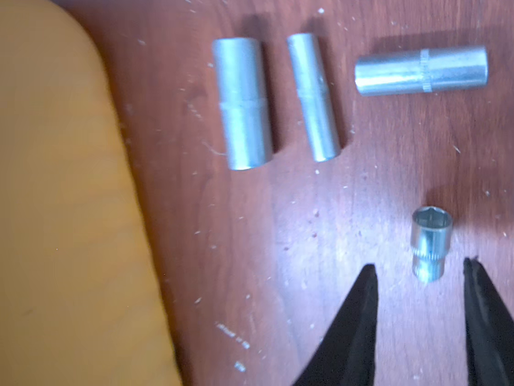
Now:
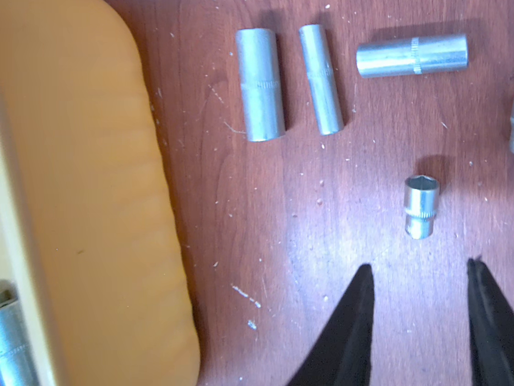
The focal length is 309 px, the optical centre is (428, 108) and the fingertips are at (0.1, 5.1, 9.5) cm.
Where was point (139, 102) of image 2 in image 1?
[104, 124]
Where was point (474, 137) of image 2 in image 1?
[492, 163]
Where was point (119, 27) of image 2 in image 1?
[78, 36]
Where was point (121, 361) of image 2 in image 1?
out of view
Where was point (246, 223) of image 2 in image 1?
[231, 255]
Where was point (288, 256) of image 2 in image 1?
[280, 292]
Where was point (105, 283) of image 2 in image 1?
[62, 342]
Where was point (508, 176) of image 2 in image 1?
out of view
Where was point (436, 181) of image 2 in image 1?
[447, 215]
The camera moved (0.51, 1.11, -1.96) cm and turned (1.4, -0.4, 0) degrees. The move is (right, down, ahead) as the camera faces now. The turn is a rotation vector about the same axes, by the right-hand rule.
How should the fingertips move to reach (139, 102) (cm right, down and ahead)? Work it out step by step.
Match in image 1: (104, 124)
Lens distortion: small
Without the rotation = (104, 124) rotated by (-1.4, 0.4, 0) degrees = (108, 131)
Parallax in x = 108 - 139 = -31 px
Pixels from centre = 108 - 428 = -320 px
Depth = (focal length × move right - pixels from centre × move ahead) / parallax = (309 × 0.51 - (-320) × (-1.96)) / (-31) = (157.59 - 627.2) / (-31) = -469.61 / (-31) = 15.1 cm
Right of the camera = (x - centre x) × depth / focal length = (139 - 428) × 15.1 / 309 = -14.1 cm
Down from the camera = (y - centre y) × depth / focal length = (102 - 108) × 15.1 / 309 = -0.3 cm
Offset = (right, down, depth) - fingertips = (-14.1, -0.3, 15.1) - (0.1, 5.1, 9.5) = (-14.2, -5.4, 5.6) cm
If I closed now, would that point be between the fingertips? no
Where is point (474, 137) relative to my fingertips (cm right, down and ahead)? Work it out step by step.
Match in image 1: (492, 163)
Lens distortion: small
Without the rotation = (492, 163) rotated by (-1.4, 0.4, 0) degrees = (495, 171)
Parallax in y = 171 - 137 = 34 px
Pixels from centre = 171 - 108 = 63 px
Depth = (focal length × move down - pixels from centre × move ahead) / parallax = (309 × 1.11 - 63 × (-1.96)) / 34 = (342.99 - (-123.48)) / 34 = 466.47 / 34 = 13.7 cm
Right of the camera = (x - centre x) × depth / focal length = (474 - 428) × 13.7 / 309 = 2.0 cm
Down from the camera = (y - centre y) × depth / focal length = (137 - 108) × 13.7 / 309 = 1.3 cm
Offset = (right, down, depth) - fingertips = (2.0, 1.3, 13.7) - (0.1, 5.1, 9.5) = (1.9, -3.8, 4.2) cm
If I closed now, would that point be between the fingertips? no
